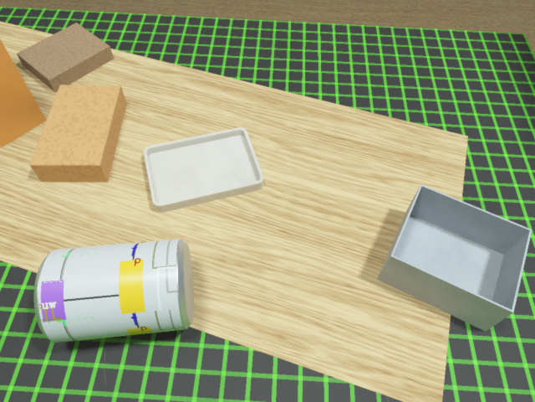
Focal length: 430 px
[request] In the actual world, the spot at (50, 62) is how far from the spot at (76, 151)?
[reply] Approximately 16.6 cm.
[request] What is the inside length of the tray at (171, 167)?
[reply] Approximately 11.0 cm.
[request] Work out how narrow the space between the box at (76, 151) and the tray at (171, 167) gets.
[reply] Approximately 3.6 cm.
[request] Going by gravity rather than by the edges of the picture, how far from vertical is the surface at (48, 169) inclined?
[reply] Approximately 1°.
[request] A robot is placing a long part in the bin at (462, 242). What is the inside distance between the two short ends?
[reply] Approximately 9.8 cm.
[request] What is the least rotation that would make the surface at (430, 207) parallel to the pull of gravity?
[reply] Approximately 0°.
